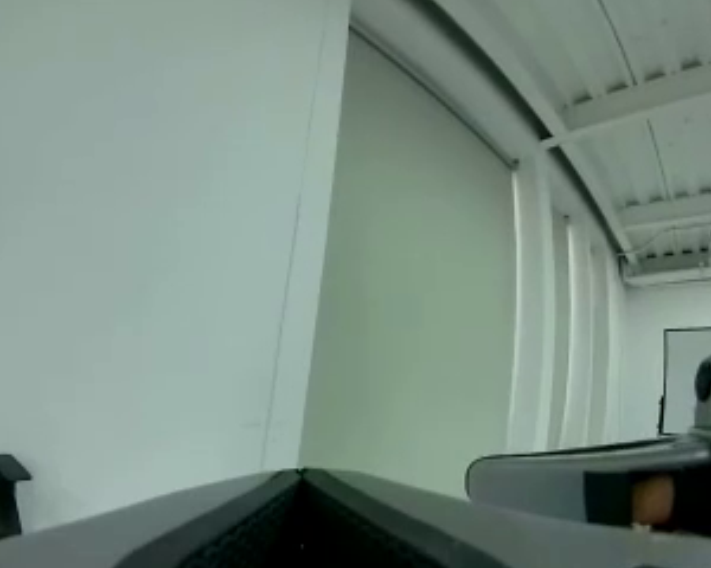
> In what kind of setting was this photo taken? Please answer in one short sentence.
It was taken indoors, in a room with pale walls and exposed ceiling beams.
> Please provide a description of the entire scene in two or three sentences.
The photo looks upward inside a room with pale walls, tall recessed panels that resemble covered windows, and a white ribbed ceiling with beams. Grey and black surfaces, probably parts of the gripper, extend along the bottom edge, and a grey object with a dark section and a small orange-brown patch is at the lower right. A dark-framed white panel is partly visible on the far wall at the right.
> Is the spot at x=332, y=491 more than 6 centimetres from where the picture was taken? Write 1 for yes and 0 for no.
1
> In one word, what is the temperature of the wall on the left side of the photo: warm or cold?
Unknown
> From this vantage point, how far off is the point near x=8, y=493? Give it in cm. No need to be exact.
34
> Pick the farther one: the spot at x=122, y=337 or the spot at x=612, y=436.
spot at x=612, y=436
